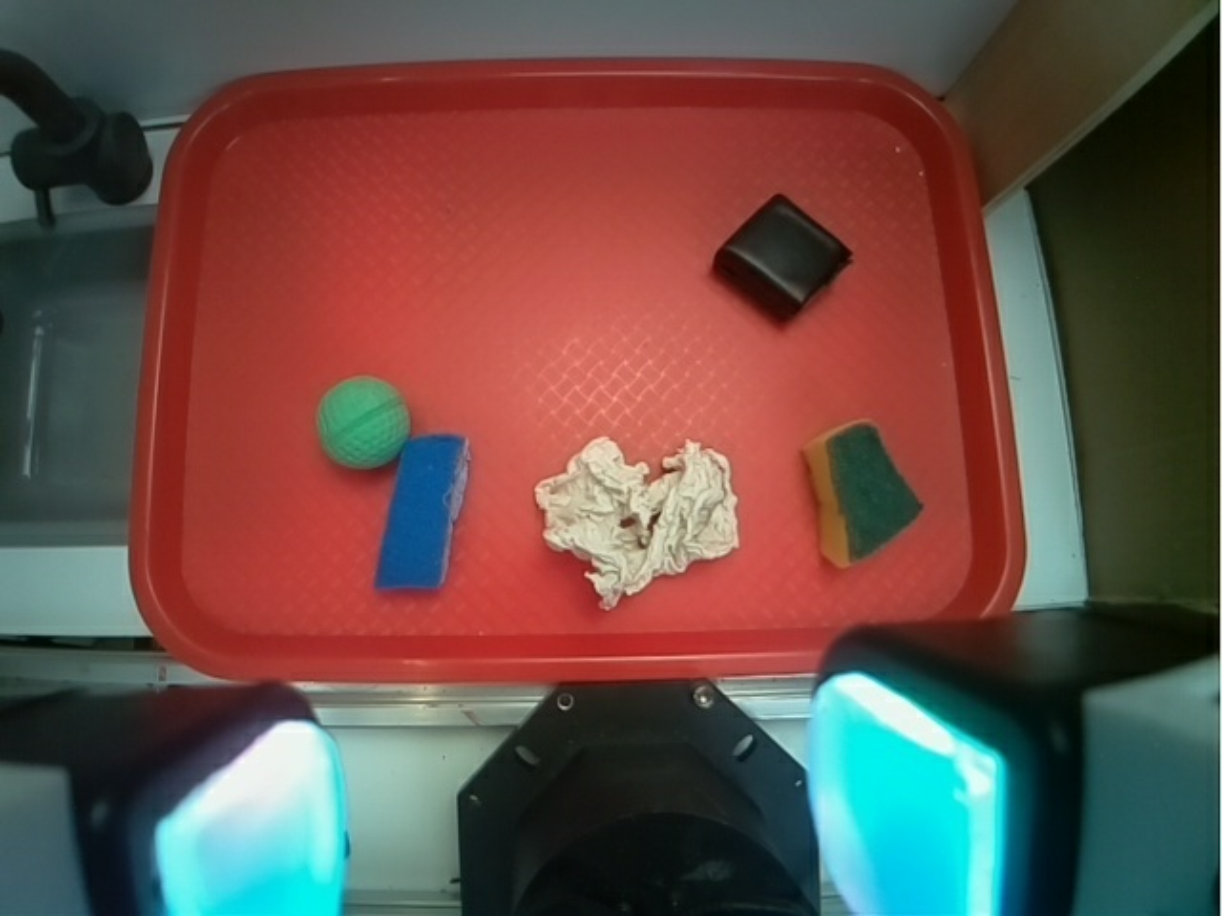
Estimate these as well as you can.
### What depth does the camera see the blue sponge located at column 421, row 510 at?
Somewhere near 273 mm.

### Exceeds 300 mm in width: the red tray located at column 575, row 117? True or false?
True.

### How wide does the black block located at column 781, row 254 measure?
My estimate is 46 mm.

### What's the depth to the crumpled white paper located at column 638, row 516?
About 273 mm from the camera.

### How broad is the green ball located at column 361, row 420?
My estimate is 37 mm.

